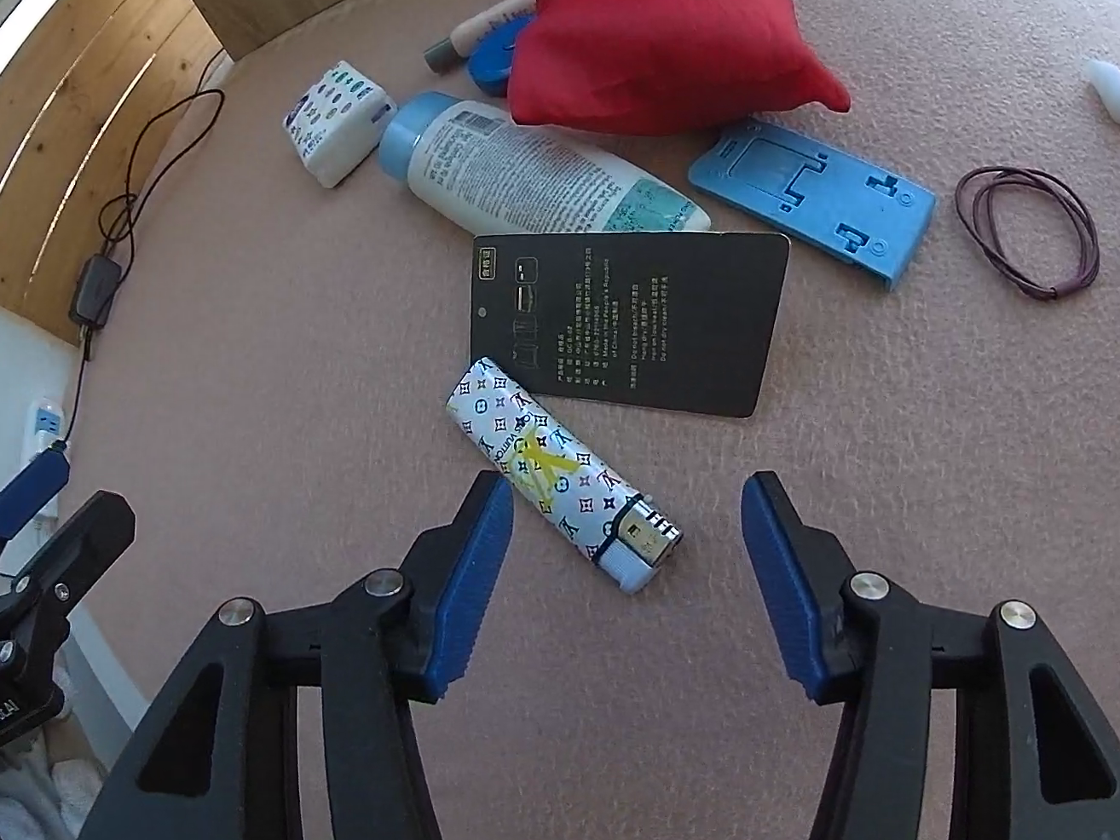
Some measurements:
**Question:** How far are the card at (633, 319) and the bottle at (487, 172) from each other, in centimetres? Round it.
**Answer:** around 7 cm

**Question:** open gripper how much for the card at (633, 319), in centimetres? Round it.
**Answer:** around 5 cm

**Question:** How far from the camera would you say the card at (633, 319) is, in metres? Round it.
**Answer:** around 0.14 m

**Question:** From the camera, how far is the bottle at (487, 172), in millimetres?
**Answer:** around 162 mm

